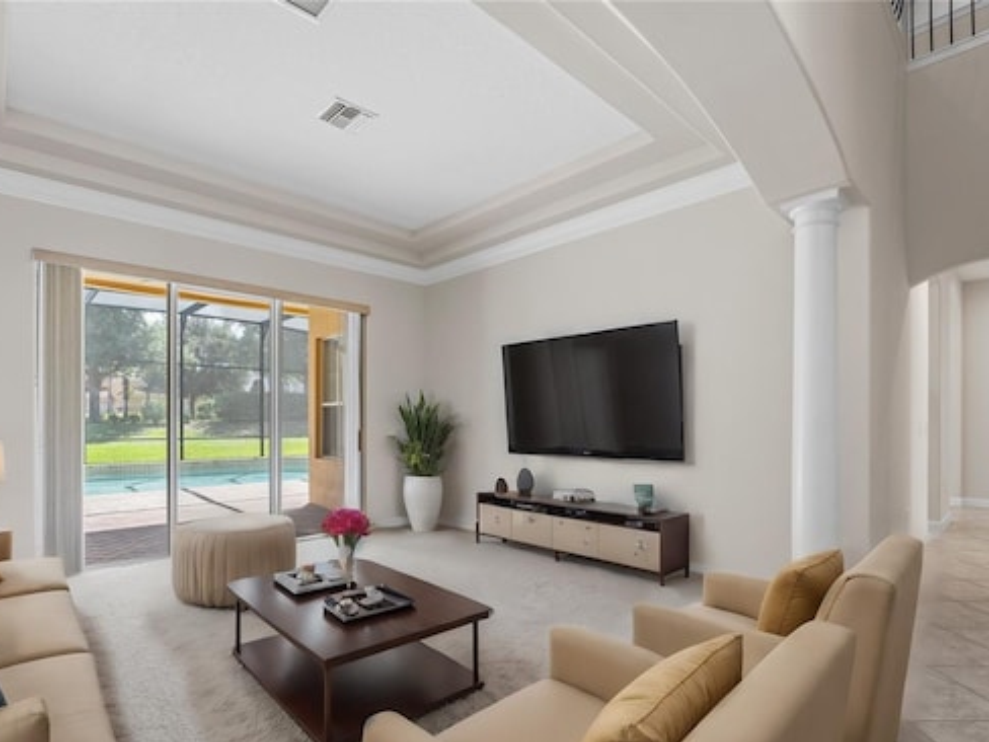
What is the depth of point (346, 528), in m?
2.797
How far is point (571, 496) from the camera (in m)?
5.102
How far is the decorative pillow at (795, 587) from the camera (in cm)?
176.6
